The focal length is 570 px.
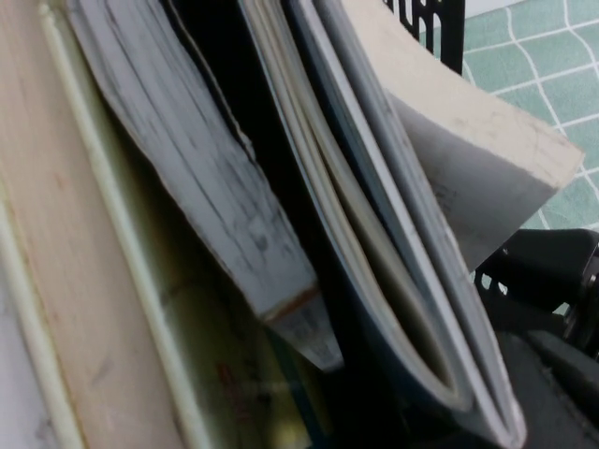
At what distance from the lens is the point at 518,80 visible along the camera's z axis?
489 millimetres

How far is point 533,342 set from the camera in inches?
4.23

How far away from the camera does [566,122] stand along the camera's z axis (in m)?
0.472

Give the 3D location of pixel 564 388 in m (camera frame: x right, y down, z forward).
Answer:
(0.043, 0.026, 0.094)

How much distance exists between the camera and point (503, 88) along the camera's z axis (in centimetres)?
48.7

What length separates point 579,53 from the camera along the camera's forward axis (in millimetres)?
498

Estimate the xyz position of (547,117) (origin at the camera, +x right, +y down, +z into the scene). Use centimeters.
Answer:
(20.4, -9.4, 47.4)

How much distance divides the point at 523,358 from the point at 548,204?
38.0cm

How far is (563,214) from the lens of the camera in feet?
1.441

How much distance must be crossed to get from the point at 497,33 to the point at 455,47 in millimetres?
297

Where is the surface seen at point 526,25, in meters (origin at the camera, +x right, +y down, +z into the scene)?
(0.200, -0.182, 0.510)

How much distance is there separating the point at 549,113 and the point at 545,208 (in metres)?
0.088

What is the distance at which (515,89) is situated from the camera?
48.5cm

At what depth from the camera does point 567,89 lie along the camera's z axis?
1.589 feet

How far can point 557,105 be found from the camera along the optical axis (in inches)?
18.81
